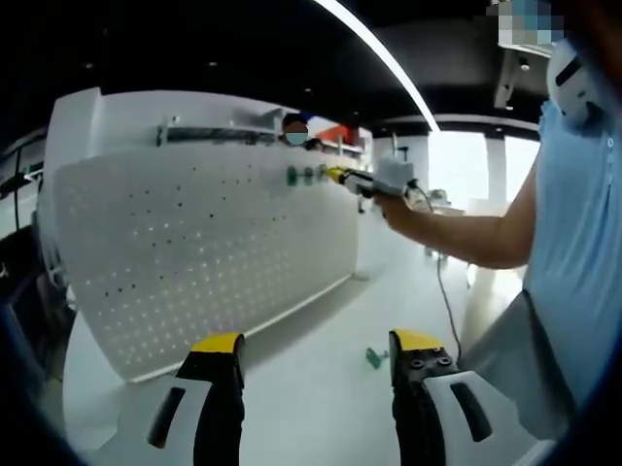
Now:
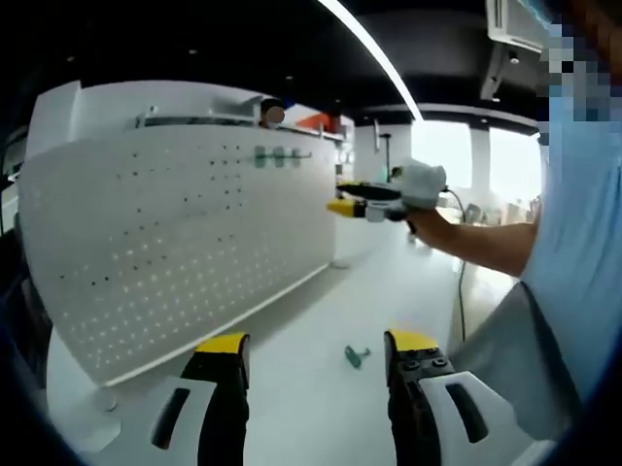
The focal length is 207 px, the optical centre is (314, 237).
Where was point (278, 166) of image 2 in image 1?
[300, 183]
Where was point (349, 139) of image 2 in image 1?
[367, 151]
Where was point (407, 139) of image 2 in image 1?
[425, 150]
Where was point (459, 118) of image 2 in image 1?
[474, 128]
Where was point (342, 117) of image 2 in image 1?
[360, 130]
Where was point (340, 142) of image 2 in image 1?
[359, 154]
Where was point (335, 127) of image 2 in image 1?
[354, 139]
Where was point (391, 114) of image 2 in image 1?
[408, 125]
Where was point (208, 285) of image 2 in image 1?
[232, 296]
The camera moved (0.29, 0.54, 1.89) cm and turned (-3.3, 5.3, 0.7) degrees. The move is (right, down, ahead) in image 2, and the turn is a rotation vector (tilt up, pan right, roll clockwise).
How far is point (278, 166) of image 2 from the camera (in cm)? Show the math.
Same point in image 1: (300, 183)
Lens distortion: small
Without the rotation = (300, 183) rotated by (3.3, -5.3, -0.7) degrees = (279, 170)
Disparity in y = 170 - 166 = 4 px, too small to triangulate
Estimated depth ~ 40.4 cm
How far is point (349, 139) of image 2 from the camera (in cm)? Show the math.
Same point in image 1: (367, 151)
Lens distortion: too large to triangulate
Estimated depth ~ 455.1 cm
